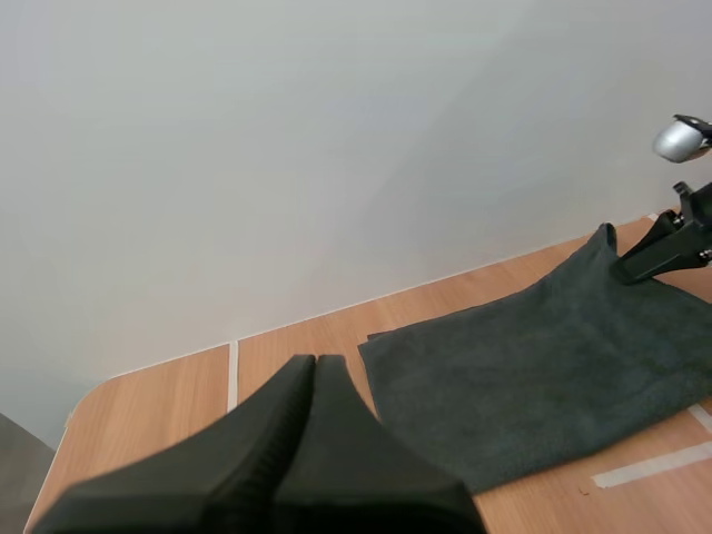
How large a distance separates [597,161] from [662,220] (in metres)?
0.188

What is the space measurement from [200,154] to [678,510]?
0.513 metres

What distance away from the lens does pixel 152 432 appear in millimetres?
501

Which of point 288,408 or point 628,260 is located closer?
point 288,408

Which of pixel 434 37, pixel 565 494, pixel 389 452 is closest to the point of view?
pixel 389 452

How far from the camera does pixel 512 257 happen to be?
0.599 meters

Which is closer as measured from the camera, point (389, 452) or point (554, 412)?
point (389, 452)

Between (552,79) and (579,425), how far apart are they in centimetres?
34.8

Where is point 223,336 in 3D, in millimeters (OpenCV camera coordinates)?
(-190, 97, 584)

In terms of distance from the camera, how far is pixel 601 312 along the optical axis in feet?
1.544

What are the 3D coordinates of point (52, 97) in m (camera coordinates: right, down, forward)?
(-0.269, -0.145, 0.371)

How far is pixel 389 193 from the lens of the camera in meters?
0.499

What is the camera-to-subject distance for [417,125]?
0.455m

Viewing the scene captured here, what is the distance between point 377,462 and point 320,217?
0.447 m

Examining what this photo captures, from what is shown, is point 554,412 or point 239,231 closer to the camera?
point 554,412

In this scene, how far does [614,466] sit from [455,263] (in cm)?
29.5

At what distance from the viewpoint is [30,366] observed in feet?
1.807

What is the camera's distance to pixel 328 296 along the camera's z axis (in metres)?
0.578

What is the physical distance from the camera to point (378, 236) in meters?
0.534

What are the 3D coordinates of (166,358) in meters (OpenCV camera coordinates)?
(-0.270, 0.129, 0.589)

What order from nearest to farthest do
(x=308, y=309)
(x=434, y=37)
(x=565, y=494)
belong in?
1. (x=565, y=494)
2. (x=434, y=37)
3. (x=308, y=309)

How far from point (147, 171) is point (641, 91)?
0.541m

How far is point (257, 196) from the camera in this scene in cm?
46.8
